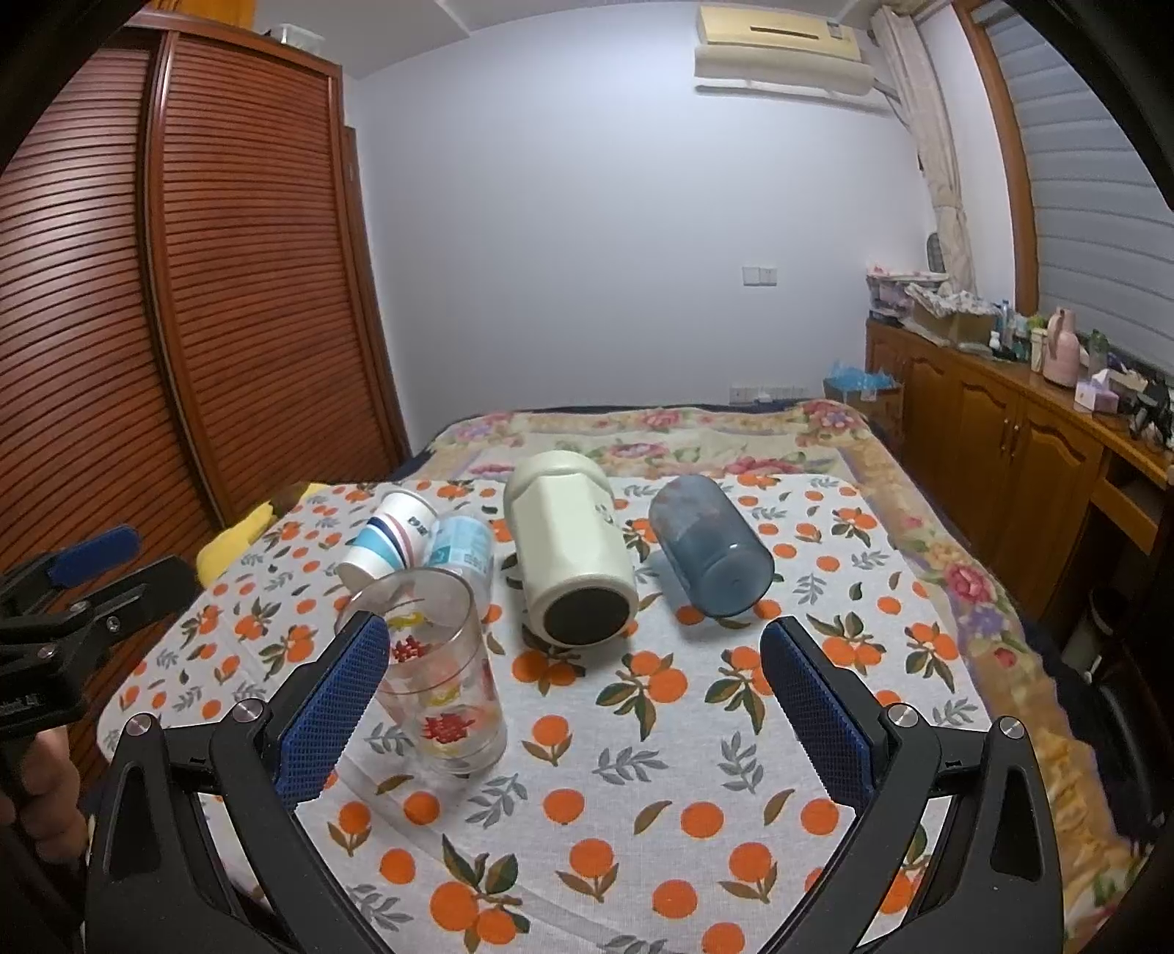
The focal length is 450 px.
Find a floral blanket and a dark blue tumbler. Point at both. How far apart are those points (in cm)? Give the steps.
Floral blanket: pixel (661, 441), depth ≈ 125.7 cm
Dark blue tumbler: pixel (709, 555), depth ≈ 28.2 cm
Difference across the image ≈ 23.3 cm
Depth difference = 125.7 − 28.2 = 97.5 cm
Distance = √(difference across the image² + depth difference²) = √(23.3² + 97.5²) = 100.2 cm
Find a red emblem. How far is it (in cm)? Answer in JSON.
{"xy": [447, 729], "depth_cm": 18.3}
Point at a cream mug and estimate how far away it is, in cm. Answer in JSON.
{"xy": [569, 558], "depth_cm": 26.7}
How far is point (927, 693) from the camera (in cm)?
19.7
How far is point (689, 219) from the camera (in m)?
1.808
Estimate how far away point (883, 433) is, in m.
1.546
